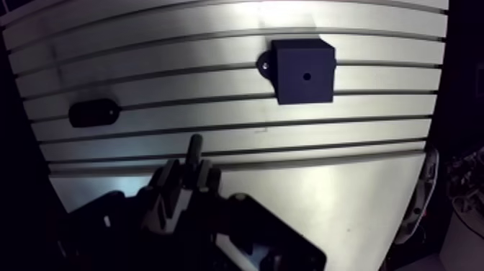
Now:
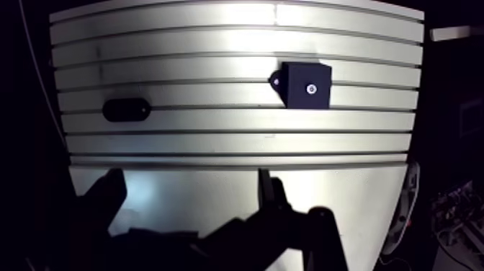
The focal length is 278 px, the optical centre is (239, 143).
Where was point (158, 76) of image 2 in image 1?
[122, 72]
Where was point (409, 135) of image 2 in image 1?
[429, 120]
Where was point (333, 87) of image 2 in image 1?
[337, 68]
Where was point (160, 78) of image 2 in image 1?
[126, 73]
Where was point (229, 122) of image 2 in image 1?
[210, 117]
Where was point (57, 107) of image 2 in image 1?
[26, 115]
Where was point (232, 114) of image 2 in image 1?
[214, 108]
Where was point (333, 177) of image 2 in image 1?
[340, 172]
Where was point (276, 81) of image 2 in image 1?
[264, 64]
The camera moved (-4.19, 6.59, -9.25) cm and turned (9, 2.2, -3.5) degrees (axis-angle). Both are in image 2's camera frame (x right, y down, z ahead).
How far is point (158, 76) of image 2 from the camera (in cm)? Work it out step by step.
In image 1: (122, 72)
Lens distortion: too large to triangulate
Depth ≈ 49.9 cm
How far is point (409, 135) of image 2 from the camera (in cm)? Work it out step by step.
In image 1: (429, 120)
Lens distortion: too large to triangulate
Depth ≈ 54.8 cm
